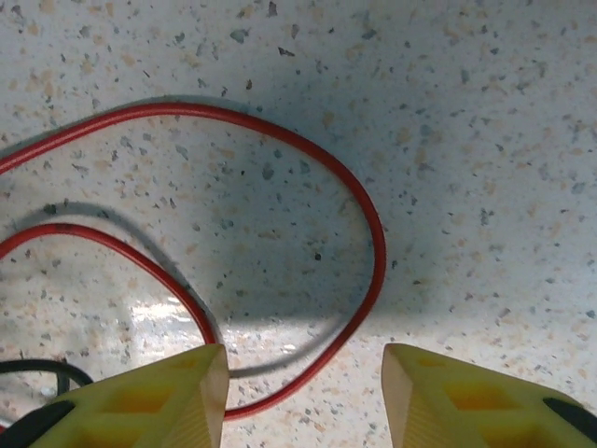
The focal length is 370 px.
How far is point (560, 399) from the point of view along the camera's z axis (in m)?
0.063

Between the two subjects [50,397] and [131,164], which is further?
[50,397]

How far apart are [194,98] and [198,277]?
0.163 feet

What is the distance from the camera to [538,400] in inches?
2.45

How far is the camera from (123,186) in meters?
0.100

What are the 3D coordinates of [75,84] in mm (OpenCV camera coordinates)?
(-58, -37, 93)

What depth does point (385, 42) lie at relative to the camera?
0.089 meters

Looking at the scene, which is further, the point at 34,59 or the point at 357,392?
the point at 357,392

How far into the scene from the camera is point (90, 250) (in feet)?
0.344

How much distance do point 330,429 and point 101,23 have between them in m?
0.135

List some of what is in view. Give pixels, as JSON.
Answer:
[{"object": "red cable", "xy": [379, 245]}]

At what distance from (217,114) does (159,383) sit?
0.063m

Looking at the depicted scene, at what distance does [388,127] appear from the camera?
95 millimetres

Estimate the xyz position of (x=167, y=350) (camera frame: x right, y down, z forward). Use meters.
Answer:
(-0.041, 0.038, 0.113)

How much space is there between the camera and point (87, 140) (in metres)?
0.097

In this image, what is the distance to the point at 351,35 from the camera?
8.9 cm

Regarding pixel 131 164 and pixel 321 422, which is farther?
pixel 321 422

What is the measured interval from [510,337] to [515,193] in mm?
45
